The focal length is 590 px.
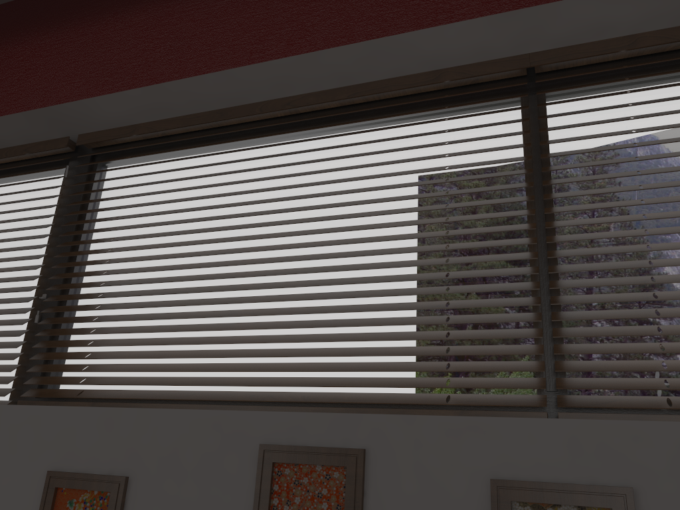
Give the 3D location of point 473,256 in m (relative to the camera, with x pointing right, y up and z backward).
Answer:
(0.31, 0.00, -1.37)

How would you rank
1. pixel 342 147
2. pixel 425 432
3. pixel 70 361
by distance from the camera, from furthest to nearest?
pixel 70 361 > pixel 342 147 > pixel 425 432

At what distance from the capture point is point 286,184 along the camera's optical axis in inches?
66.3

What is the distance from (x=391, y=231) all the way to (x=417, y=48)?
1.51 ft

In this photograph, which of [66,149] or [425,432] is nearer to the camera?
[425,432]

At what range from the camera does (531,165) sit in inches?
56.1

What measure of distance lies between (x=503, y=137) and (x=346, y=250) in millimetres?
480

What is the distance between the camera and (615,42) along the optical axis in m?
1.38

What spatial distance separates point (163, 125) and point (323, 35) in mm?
621

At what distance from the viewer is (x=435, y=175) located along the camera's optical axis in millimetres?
1525

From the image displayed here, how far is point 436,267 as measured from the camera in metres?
1.44

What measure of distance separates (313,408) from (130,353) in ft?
1.90

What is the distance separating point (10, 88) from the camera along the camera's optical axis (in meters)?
1.91

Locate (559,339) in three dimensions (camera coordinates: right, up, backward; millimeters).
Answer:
(471, -182, -1265)

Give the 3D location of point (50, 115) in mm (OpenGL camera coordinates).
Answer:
(-912, 440, -1852)

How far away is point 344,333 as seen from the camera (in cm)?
141

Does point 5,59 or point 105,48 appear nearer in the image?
point 105,48

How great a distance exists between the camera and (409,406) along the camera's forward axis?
1315 millimetres

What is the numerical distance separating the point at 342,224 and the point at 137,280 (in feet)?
2.03

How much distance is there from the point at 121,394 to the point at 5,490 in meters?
0.36

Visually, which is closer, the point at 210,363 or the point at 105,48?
the point at 210,363

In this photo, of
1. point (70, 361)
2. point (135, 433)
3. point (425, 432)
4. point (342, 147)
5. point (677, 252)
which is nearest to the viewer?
point (425, 432)

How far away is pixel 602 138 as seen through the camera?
1.40 metres
